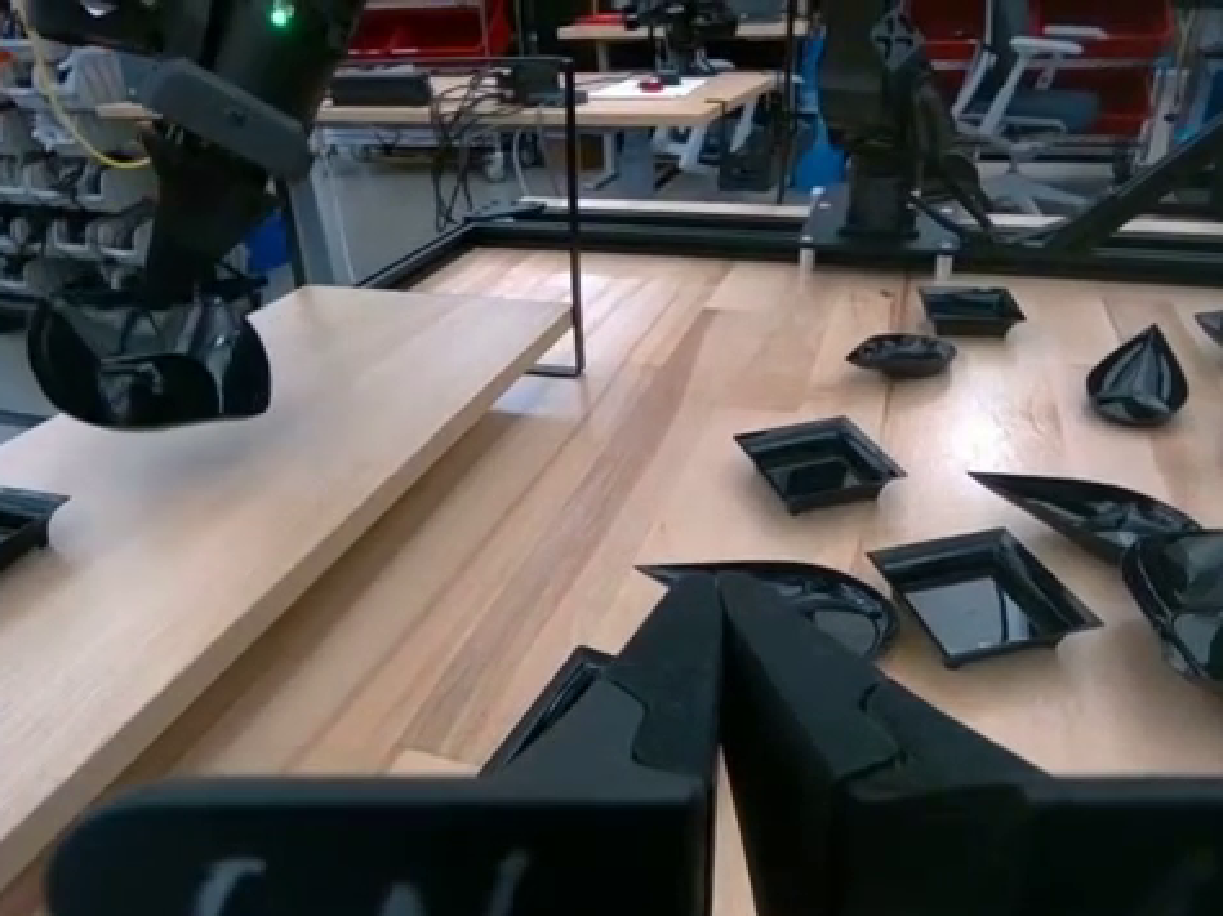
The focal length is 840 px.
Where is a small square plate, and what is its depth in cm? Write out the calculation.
Pixel: (974, 310)
Edge pixels: (927, 312), (1020, 312)
Size in pixels = 1020 - 927 = 93 px
Real size ≈ 6.0 cm
Depth = focal length × real size / size in pixels = 840 × 6.0 / 93 = 54.2 cm
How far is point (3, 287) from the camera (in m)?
2.859
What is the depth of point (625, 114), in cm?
187.1
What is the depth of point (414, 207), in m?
3.312
